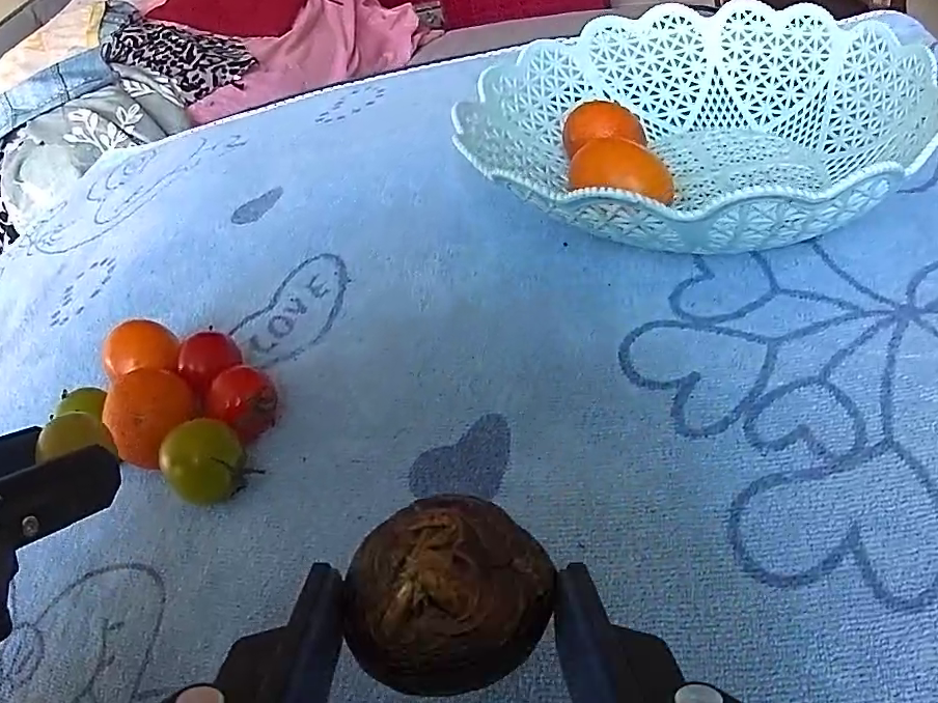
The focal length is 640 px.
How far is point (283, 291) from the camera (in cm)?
29.6
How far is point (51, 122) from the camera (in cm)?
95.1
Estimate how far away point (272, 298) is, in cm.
29.4
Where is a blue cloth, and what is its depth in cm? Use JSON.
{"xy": [931, 466], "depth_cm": 13.8}
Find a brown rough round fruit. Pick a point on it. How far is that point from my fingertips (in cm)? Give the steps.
Where the fingertips would meet: at (448, 599), depth ≈ 12.9 cm
Brown rough round fruit: at (447, 583), depth ≈ 10.8 cm
Ahead = object depth − fingertip depth = 10.8 − 12.9 = -2.1 cm
Right of the fingertips ≈ 0.0 cm
Down from the fingertips ≈ -0.9 cm
Straight-line distance = √(ahead² + right² + down²) = √((-2.1)² + 0.0² + (-0.9)²) = 2.3 cm
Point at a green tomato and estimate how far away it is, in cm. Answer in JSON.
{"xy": [199, 460], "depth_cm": 20.1}
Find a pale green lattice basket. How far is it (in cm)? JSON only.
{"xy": [781, 119], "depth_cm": 26.5}
